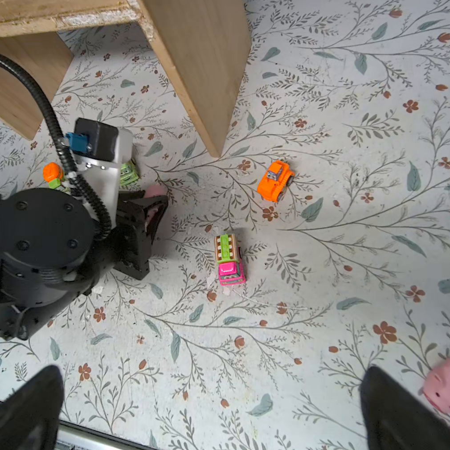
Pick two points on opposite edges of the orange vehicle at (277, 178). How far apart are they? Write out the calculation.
Real span ≈ 4.7 cm
Endpoints: (265, 199), (286, 163)
Span in pixels = sqrt((286 - 265)^2 + (199 - 163)^2) = 42 px
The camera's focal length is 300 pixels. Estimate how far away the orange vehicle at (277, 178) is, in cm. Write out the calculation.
Distance = focal length * real span / span in pixels = 300 * 4.7 / 42 = 33.6 cm
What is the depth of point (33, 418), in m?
0.077
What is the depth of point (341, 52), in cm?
42.2
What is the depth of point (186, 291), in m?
0.365
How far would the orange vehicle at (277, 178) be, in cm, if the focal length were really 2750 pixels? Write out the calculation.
Distance = focal length * real span / span in pixels = 2750 * 4.7 / 42 = 307.7 cm
